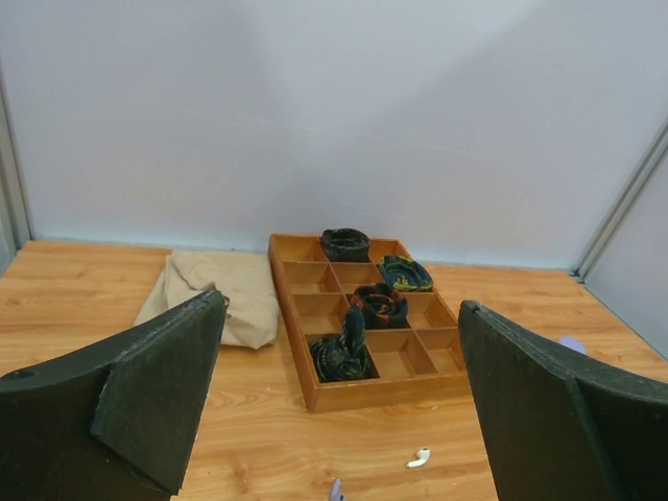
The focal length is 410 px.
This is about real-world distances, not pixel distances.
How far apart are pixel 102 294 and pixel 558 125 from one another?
2.816 feet

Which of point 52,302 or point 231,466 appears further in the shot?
point 52,302

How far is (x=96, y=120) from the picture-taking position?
0.608 meters

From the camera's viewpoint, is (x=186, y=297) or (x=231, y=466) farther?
(x=186, y=297)

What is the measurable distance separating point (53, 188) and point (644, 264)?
1.169 metres

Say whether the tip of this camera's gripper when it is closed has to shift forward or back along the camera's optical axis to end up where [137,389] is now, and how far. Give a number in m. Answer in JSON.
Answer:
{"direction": "back", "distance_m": 0.061}

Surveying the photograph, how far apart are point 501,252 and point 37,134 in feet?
2.996

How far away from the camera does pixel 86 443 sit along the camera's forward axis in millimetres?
71

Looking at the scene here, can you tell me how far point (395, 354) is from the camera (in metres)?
0.608

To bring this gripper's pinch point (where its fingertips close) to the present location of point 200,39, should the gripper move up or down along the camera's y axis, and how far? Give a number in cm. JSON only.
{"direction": "up", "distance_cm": 32.8}

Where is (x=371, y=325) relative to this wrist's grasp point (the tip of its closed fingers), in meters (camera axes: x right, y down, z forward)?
(0.044, 0.082, 0.430)

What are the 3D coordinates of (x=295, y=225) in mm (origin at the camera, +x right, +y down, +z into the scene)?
(-86, -54, 785)

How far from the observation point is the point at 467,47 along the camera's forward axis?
2.195 feet

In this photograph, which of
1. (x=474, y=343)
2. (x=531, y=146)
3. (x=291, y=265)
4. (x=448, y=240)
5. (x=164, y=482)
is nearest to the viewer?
(x=164, y=482)

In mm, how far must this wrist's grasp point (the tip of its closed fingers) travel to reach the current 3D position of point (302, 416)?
386

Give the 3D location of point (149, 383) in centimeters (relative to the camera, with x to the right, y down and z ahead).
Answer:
(-4.4, 3.0, 9.4)

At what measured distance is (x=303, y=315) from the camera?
2.077ft

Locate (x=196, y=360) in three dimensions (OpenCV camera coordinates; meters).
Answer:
(-0.044, 0.032, 0.123)

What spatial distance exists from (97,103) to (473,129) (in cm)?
62.7

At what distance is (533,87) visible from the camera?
0.735 m

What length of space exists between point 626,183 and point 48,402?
1113mm

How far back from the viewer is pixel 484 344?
0.121m

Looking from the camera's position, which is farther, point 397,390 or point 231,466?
point 397,390

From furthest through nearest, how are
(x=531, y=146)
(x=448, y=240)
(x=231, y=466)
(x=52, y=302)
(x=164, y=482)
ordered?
1. (x=448, y=240)
2. (x=531, y=146)
3. (x=52, y=302)
4. (x=231, y=466)
5. (x=164, y=482)

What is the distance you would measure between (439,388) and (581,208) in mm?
639

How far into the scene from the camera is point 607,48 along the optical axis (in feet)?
2.380

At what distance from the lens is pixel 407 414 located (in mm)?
526
